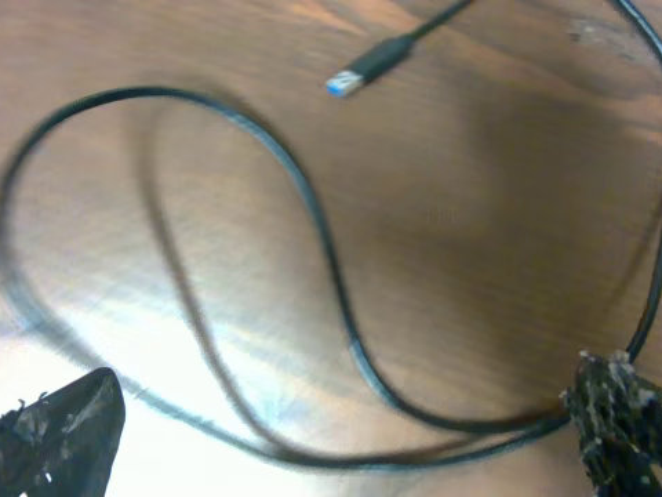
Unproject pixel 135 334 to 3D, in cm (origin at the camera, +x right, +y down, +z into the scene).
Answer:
(-8.7, 3.9, 20.0)

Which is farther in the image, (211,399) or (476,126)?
(476,126)

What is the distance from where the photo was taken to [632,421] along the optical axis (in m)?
0.072

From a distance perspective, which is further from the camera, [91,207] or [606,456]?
[91,207]

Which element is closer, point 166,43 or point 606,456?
point 606,456

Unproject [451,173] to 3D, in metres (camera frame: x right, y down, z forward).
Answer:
(0.059, -0.037, 0.218)

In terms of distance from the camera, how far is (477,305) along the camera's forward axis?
213mm

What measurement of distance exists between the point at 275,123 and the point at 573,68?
0.513 ft

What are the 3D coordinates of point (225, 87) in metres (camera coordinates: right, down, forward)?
(-0.051, -0.077, 0.215)

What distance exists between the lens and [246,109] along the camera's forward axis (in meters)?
0.214

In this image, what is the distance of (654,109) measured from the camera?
0.754 ft

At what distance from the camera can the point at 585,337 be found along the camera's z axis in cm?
21.5

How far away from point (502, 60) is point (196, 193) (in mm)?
167

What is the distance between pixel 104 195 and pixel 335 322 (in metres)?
0.122

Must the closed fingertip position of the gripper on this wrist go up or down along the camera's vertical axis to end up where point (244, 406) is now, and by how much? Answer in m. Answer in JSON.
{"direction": "down", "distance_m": 0.036}

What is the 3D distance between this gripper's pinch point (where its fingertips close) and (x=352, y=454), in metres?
0.122

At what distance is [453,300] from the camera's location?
21.2cm

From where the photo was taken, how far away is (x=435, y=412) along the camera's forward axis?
20.6 cm

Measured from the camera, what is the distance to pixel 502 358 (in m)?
0.211

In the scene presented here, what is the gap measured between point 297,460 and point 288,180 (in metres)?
0.128

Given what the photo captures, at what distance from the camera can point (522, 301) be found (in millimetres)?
214

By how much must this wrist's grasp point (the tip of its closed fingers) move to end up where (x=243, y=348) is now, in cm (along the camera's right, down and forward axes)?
(-4.0, 1.1, 10.8)

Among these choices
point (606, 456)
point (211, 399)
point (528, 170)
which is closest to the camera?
point (606, 456)

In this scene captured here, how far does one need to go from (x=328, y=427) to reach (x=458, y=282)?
90 mm

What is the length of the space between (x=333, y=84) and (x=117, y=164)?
0.355ft

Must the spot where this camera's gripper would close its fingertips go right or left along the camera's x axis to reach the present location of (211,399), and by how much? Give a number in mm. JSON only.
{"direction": "left", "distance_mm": 54}

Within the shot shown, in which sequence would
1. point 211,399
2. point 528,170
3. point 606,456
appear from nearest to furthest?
1. point 606,456
2. point 211,399
3. point 528,170
